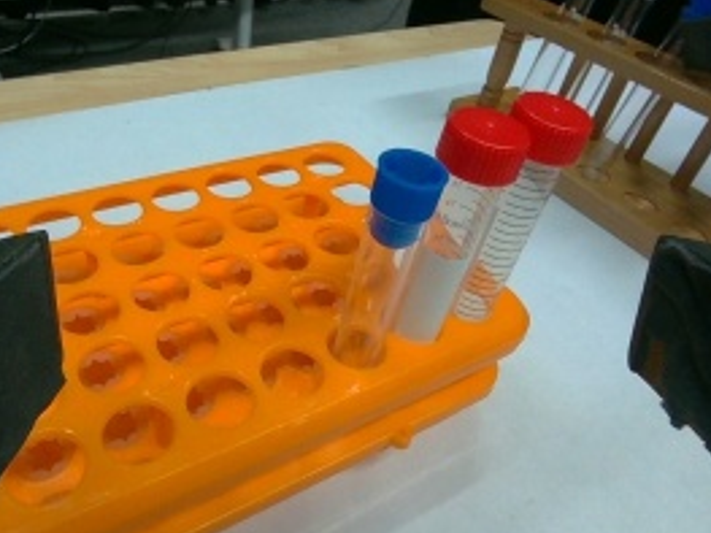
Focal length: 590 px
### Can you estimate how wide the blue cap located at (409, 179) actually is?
approx. 1.5 cm

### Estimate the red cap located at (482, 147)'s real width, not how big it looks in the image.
approx. 2.0 cm

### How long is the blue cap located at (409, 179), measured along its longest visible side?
approx. 2.3 cm

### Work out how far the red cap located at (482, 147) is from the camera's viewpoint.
approx. 13.6 cm

